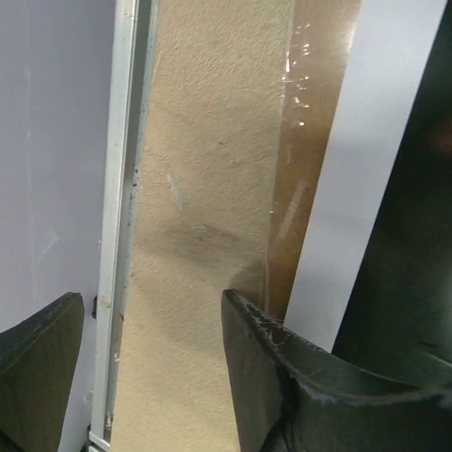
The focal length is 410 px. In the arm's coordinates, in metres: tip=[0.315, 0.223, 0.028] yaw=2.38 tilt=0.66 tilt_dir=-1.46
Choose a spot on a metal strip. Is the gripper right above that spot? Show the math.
Metal strip: pixel (396, 23)
Going straight down, the gripper lands at: (175, 279)
Offset right in the image ≈ 0.061 m
Offset up in the image ≈ 0.090 m
Image right, in the arm's axes = (cos(yaw), sin(yaw)) = (cos(2.38), sin(2.38)) = (-0.724, 0.690)
Image up, in the arm's axes = (-sin(yaw), cos(yaw)) = (-0.690, -0.724)
Move = offset right * image right + offset up * image up = 0.061 * (-0.724, 0.690) + 0.090 * (-0.690, -0.724) = (-0.106, -0.023) m
New position = tip + move = (0.315, 0.223) + (-0.106, -0.023) = (0.209, 0.200) m
Distance to move = sqrt((-0.106)^2 + (-0.023)^2) = 0.108 m
Lined up (within 0.02 m)? 0.108 >= 0.02, so no
